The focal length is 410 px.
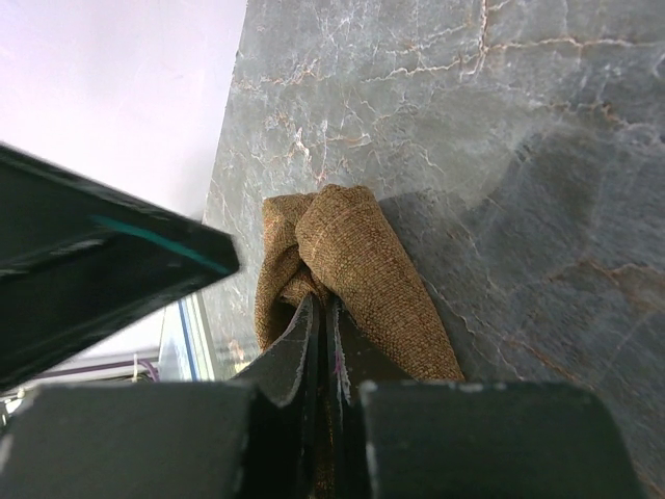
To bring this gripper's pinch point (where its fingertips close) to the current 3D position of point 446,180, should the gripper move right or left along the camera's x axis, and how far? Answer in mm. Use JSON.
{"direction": "right", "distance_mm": 36}

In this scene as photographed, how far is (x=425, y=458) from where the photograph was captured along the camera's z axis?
3.0cm

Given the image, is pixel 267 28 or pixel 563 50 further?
pixel 267 28

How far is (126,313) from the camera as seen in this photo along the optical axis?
105mm

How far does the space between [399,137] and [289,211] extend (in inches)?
1.76

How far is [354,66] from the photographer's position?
15.8cm

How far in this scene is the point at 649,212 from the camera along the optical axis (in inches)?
2.95

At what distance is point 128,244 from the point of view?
0.104 m

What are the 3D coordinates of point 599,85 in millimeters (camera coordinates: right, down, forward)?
(55, -34, 82)

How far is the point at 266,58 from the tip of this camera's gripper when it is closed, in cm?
16.3

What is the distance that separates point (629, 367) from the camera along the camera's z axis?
79 millimetres

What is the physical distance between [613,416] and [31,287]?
0.130m

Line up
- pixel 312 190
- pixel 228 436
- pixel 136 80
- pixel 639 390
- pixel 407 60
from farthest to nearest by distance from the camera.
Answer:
1. pixel 136 80
2. pixel 312 190
3. pixel 407 60
4. pixel 639 390
5. pixel 228 436

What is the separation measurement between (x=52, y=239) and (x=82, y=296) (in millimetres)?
15

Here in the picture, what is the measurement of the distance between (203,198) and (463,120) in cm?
40.4

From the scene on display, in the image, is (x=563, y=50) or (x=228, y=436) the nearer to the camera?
(x=228, y=436)

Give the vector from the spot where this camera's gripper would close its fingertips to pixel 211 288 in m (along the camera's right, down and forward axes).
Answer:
(-0.103, 0.013, 0.210)

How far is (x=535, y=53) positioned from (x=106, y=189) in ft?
0.355

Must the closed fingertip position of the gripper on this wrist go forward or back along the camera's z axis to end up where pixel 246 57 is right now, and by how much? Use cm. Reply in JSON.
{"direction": "forward", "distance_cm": 11.6}

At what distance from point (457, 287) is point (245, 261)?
18.7 centimetres

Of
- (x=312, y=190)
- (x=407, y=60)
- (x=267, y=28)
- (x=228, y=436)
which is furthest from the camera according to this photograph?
(x=267, y=28)

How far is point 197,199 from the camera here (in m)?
0.469

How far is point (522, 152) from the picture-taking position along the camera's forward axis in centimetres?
9.7

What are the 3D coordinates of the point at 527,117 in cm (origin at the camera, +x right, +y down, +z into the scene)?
(4.7, -3.1, 9.6)

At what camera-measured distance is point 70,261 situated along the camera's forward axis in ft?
0.319

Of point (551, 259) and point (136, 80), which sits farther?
point (136, 80)

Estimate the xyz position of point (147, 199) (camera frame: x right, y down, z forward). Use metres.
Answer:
(-0.203, -0.057, 0.446)
